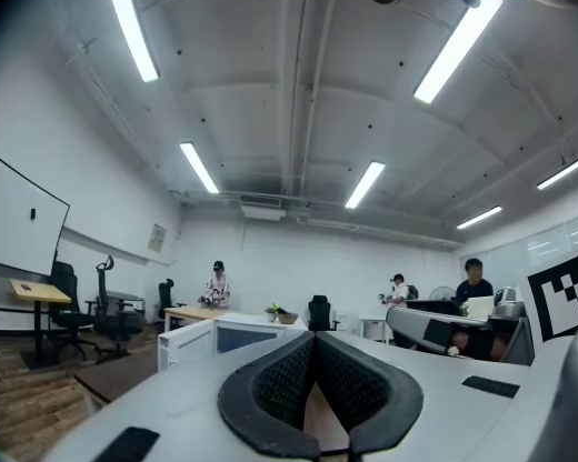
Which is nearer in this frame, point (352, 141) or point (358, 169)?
point (352, 141)

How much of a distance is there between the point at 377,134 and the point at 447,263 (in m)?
4.553

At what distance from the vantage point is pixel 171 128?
2.349m

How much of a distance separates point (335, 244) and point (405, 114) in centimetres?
303.8

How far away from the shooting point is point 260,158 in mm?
3128

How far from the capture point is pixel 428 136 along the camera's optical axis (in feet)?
6.880

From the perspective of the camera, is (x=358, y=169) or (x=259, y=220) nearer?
(x=358, y=169)

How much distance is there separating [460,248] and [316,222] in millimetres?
4984

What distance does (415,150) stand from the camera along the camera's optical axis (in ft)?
8.034

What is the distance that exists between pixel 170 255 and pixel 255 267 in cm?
225.2

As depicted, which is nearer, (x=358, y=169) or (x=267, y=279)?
(x=358, y=169)

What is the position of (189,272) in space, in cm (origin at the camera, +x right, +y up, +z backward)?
(-244.0, -95.9, -376.6)

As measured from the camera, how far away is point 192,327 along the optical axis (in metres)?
0.515

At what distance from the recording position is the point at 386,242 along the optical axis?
4064 mm

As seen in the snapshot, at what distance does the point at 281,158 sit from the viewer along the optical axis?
2.908 m

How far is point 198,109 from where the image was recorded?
7.048 ft

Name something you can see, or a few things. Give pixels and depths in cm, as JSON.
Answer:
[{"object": "microwave", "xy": [217, 337], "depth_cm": 68.2}]

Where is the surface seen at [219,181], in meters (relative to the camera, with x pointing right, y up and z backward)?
(-1.628, 1.170, -3.828)
